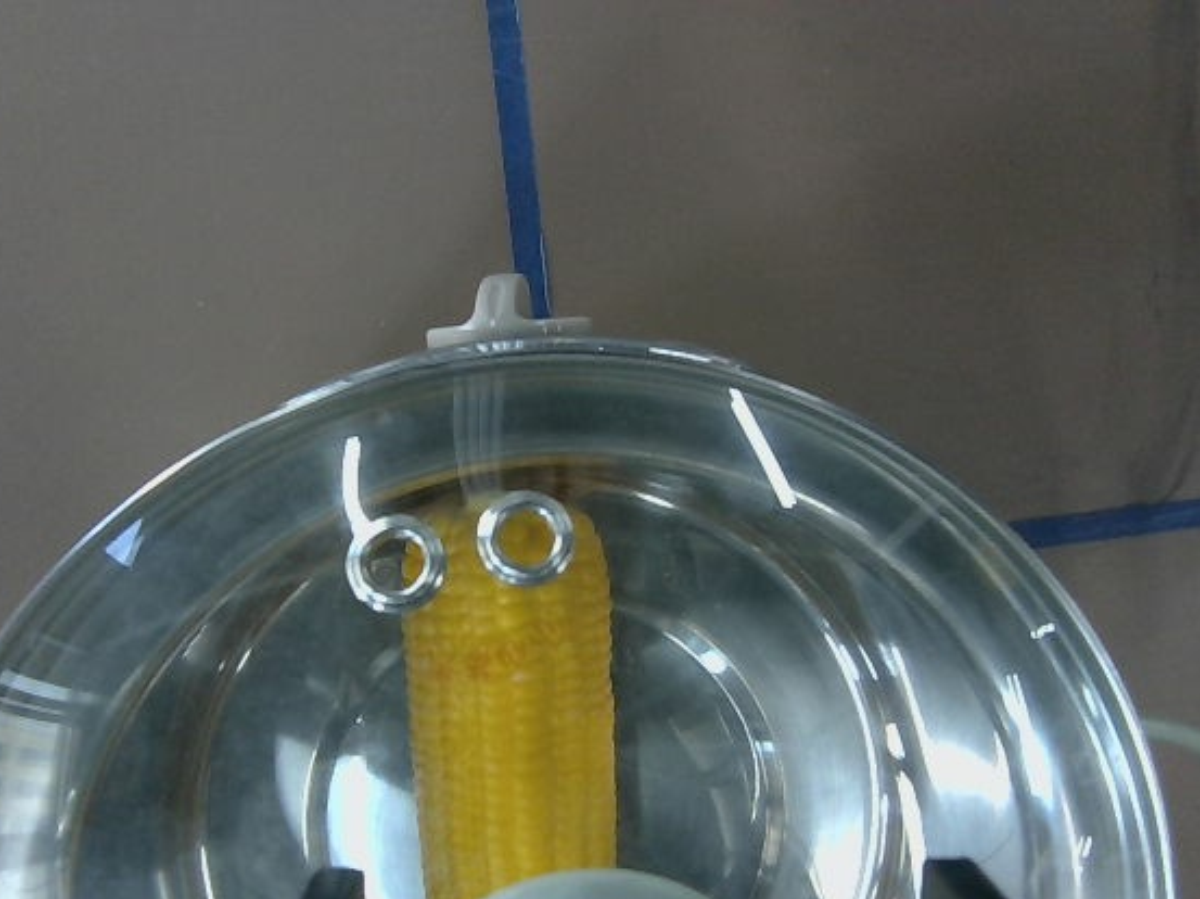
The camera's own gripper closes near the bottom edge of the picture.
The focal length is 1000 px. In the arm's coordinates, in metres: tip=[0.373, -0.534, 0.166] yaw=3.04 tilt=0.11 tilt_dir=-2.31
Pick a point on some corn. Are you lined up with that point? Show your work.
Corn: pixel (511, 711)
Spot straight below the gripper: (639, 891)
Gap right in the picture ≈ -0.020 m
Gap up in the picture ≈ 0.014 m
Picture right, in the arm's axes = (cos(yaw), sin(yaw)) = (cos(3.04), sin(3.04)) = (-0.995, 0.101)
Picture up, in the arm's axes = (-sin(yaw), cos(yaw)) = (-0.101, -0.995)
Move = gap right × picture right + gap up × picture up = -0.020 × (-0.995, 0.101) + 0.014 × (-0.101, -0.995) = (0.018, -0.016) m
New position = tip + move = (0.373, -0.534) + (0.018, -0.016) = (0.391, -0.550) m
Length of the move = √(0.018² + (-0.016)²) = 0.024 m
Lined up (within 0.02 m)? 0.024 ≥ 0.02, so no
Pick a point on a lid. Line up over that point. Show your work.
Lid: pixel (864, 693)
Spot straight below the gripper: (639, 891)
Gap right in the picture ≈ 0.072 m
Gap up in the picture ≈ 0.012 m
Picture right, in the arm's axes = (cos(yaw), sin(yaw)) = (cos(3.04), sin(3.04)) = (-0.995, 0.101)
Picture up, in the arm's axes = (-sin(yaw), cos(yaw)) = (-0.101, -0.995)
Move = gap right × picture right + gap up × picture up = 0.072 × (-0.995, 0.101) + 0.012 × (-0.101, -0.995) = (-0.073, -0.005) m
New position = tip + move = (0.373, -0.534) + (-0.073, -0.005) = (0.300, -0.539) m
Length of the move = √((-0.073)² + (-0.005)²) = 0.073 m
Lined up already (within 0.02 m)? 0.073 ≥ 0.02, so no
